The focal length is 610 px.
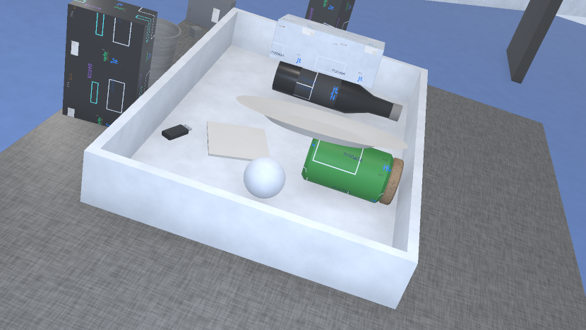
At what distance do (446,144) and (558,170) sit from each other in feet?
6.033

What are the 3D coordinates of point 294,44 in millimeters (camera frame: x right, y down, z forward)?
(2, -206, 1056)

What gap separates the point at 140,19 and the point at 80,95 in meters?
0.146

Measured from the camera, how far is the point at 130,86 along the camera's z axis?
0.850 m

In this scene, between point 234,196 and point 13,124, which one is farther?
point 13,124

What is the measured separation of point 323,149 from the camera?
85.2 centimetres

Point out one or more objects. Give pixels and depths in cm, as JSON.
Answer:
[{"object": "plug", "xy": [176, 131], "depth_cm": 90.3}, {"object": "tile", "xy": [236, 141], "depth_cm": 93.1}, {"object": "box", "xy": [327, 49], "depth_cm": 105.0}]

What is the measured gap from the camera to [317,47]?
3.450 feet

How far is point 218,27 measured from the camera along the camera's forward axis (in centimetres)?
110.6

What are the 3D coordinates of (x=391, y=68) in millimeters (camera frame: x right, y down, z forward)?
(191, -188, 1192)

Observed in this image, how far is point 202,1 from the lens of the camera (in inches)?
49.57

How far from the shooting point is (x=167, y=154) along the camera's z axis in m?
0.865

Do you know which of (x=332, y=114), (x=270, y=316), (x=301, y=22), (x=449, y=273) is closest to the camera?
(x=270, y=316)

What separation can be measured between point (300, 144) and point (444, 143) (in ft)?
0.975

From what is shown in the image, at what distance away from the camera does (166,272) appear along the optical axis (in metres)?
0.681

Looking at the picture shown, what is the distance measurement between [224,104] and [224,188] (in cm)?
23.4

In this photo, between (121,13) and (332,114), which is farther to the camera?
(332,114)

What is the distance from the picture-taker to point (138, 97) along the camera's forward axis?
0.870 metres
